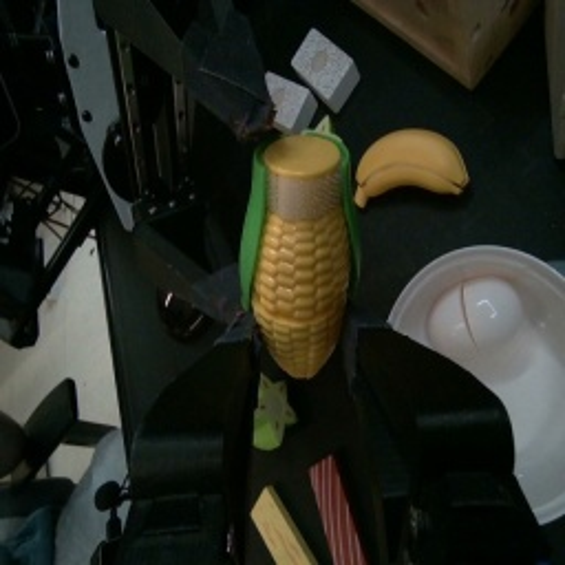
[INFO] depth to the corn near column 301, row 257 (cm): 10.5
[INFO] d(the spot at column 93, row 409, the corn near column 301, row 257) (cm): 190.4
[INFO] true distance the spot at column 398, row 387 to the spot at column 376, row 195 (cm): 23.8
